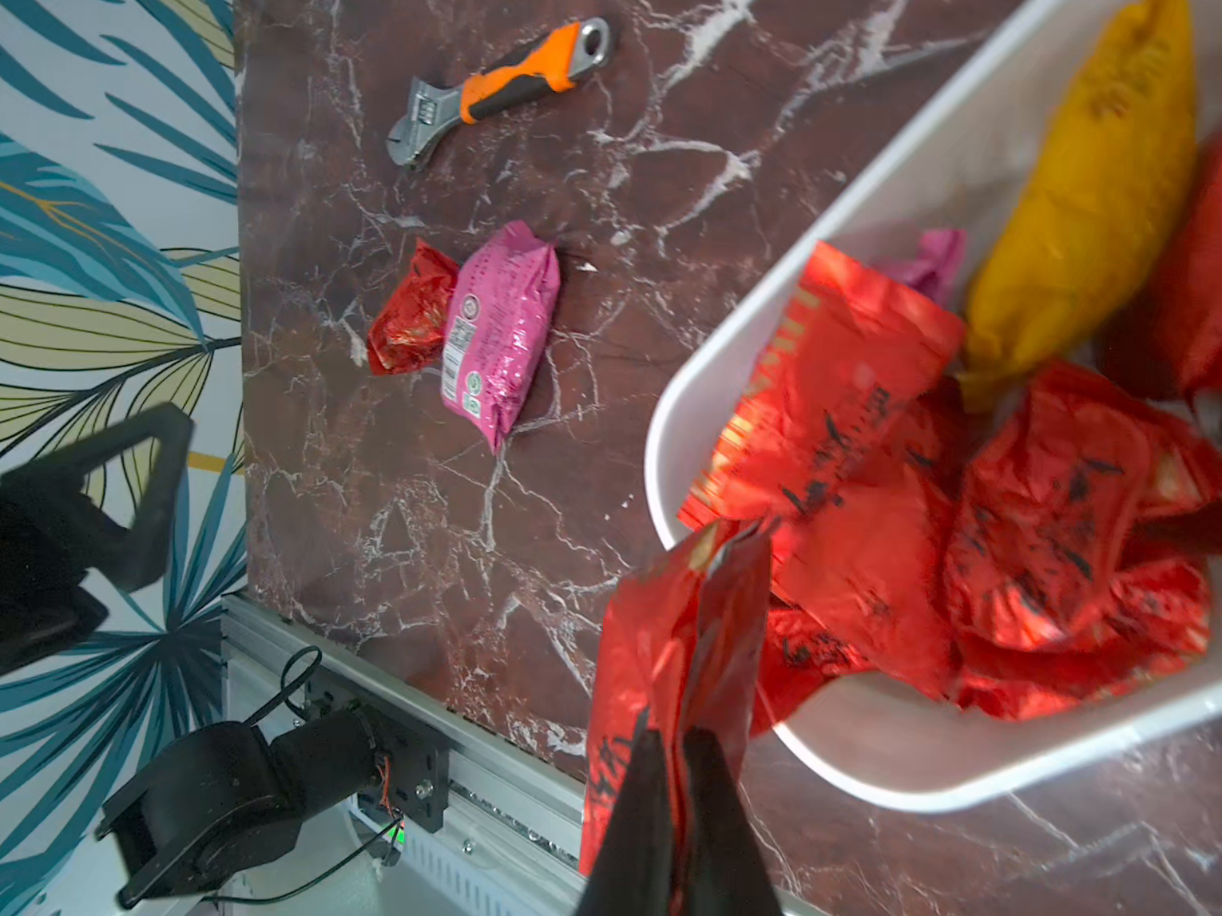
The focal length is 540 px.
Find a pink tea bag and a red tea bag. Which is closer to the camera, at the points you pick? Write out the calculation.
Pink tea bag: pixel (507, 282), depth ~ 31.1 cm
Red tea bag: pixel (406, 335), depth ~ 35.9 cm
Depths: 31.1 < 35.9
Closer: pink tea bag
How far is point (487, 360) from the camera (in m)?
0.322
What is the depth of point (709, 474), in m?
0.204
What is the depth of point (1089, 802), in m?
0.204
